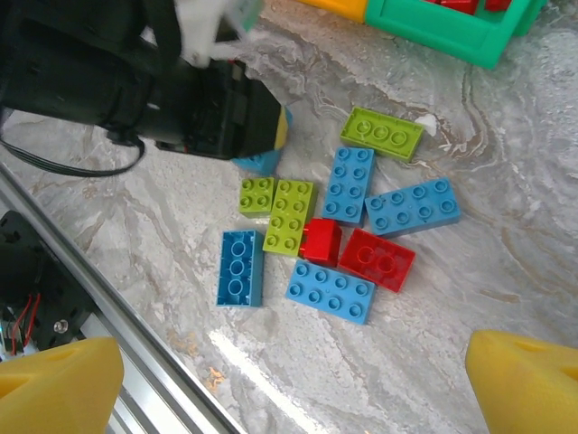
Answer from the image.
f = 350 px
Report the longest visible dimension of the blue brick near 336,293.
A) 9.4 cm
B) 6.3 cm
B
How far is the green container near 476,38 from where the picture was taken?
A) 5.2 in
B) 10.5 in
B
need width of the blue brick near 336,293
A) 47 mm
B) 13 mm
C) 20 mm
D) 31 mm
D
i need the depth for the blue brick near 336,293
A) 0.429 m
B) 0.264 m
B
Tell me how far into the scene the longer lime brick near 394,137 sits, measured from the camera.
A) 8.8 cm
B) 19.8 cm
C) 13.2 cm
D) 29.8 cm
D
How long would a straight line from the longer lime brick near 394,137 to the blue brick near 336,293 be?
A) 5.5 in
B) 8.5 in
A
